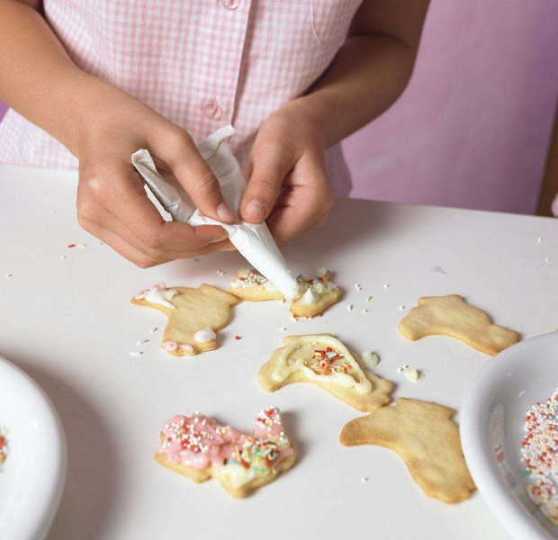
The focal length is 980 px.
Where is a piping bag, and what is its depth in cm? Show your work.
Pixel: (232, 193)
Opposite edges: (146, 150), (297, 294)
Apparent size = √((297 − 146)² + (294 − 150)²) = 209 px
Actual size ≈ 14.3 cm
Depth = focal length × actual size / apparent size = 980 × 14.3 / 209 = 67.1 cm
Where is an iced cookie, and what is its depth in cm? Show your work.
Pixel: (227, 452)
Opposite edges: (157, 446), (295, 455)
Apparent size = √((295 − 157)² + (455 − 446)²) = 138 px
Actual size ≈ 7.8 cm
Depth = focal length × actual size / apparent size = 980 × 7.8 / 138 = 55.4 cm
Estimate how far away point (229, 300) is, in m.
0.672
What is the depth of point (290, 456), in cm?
55.2
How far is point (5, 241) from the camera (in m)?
0.721
